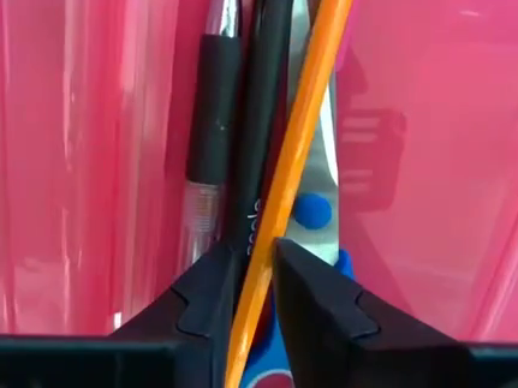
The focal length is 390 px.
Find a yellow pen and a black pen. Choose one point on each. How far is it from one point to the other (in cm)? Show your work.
Yellow pen: pixel (254, 290), depth ~ 10.4 cm
Black pen: pixel (219, 64), depth ~ 10.1 cm
Gap in the image plane ~ 6.0 cm
Depth gap = 10.4 - 10.1 = 0.3 cm
Distance = sqrt(gap in the image plane**2 + depth gap**2) = sqrt(6.0**2 + 0.3**2) = 6.0 cm
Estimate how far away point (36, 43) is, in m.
0.107
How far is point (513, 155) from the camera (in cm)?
13.2
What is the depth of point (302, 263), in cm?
8.5
